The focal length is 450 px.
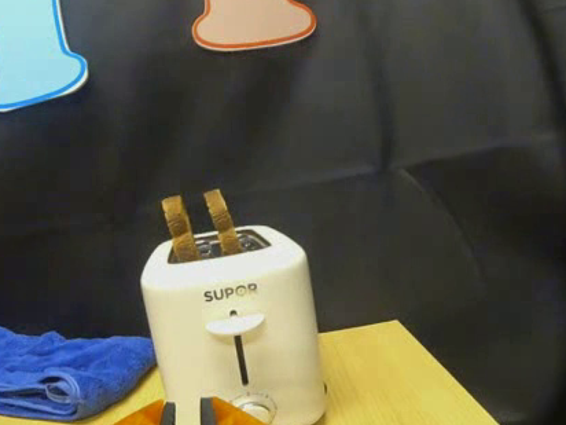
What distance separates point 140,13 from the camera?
47.6 cm

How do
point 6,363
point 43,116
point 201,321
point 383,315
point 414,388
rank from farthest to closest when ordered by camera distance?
point 383,315 → point 43,116 → point 6,363 → point 414,388 → point 201,321

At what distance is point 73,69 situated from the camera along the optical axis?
459mm

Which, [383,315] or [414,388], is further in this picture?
[383,315]

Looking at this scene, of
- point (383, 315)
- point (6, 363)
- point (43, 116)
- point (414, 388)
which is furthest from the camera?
point (383, 315)

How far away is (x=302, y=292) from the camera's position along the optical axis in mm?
296

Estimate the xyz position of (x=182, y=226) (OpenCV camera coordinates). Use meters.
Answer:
(-0.085, 0.013, 0.362)

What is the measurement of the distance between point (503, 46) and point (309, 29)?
0.260m

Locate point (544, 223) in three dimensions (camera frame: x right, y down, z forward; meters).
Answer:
(0.329, 0.015, 0.476)

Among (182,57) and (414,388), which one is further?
(182,57)

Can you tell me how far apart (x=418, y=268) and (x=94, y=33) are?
20.37 inches

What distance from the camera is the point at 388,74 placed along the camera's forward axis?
0.514m

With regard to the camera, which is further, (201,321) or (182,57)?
(182,57)

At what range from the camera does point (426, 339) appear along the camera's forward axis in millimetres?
522

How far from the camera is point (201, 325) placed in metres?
0.277

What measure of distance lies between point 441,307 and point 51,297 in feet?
1.644

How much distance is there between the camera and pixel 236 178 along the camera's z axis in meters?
0.519

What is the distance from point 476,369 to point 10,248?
0.636m

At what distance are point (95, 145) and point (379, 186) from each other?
13.71 inches

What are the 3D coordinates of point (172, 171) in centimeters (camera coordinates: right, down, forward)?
(-13.0, -5.6, 50.7)

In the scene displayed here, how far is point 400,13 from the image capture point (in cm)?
50.4

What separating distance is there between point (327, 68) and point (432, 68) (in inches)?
5.25

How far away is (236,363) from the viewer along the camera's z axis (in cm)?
28.3
